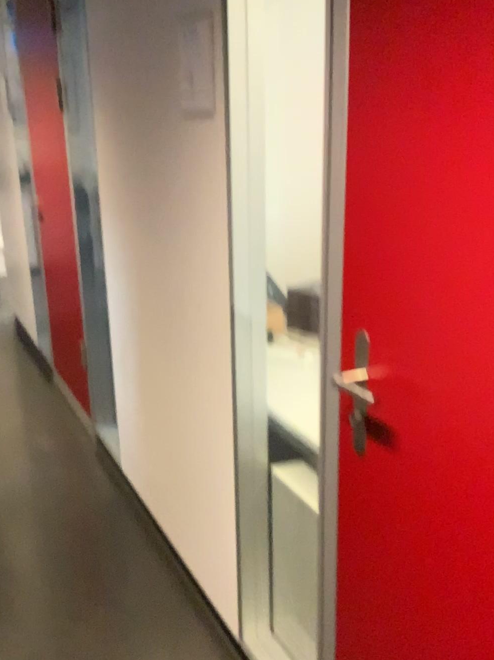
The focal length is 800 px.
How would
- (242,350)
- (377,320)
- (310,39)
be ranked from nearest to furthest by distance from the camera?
(377,320)
(310,39)
(242,350)

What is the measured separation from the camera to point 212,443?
2.16 meters

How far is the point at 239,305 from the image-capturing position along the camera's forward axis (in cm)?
198

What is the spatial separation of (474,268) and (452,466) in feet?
1.00

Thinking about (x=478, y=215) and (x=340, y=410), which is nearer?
(x=478, y=215)

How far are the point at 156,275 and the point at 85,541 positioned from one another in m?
1.16

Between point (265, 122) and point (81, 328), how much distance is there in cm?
245

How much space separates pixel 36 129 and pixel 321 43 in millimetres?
2607

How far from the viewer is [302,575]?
1990mm

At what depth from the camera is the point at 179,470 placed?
2511mm

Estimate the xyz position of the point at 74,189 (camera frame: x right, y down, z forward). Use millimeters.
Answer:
(-825, -670, 3849)

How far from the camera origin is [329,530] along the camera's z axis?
160 cm

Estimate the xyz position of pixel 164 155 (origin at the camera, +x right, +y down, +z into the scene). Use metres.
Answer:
(-0.24, -0.49, 2.30)

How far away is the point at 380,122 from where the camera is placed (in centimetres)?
129

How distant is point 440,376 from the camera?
122cm

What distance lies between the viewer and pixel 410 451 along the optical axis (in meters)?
1.32

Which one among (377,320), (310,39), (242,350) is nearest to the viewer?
(377,320)

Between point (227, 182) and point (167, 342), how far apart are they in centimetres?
73

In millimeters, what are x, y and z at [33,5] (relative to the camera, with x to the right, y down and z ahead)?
(-965, -1458, 3671)

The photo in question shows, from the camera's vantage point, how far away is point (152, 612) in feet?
8.45

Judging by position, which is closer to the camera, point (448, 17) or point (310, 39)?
point (448, 17)

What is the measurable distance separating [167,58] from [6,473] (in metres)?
2.24
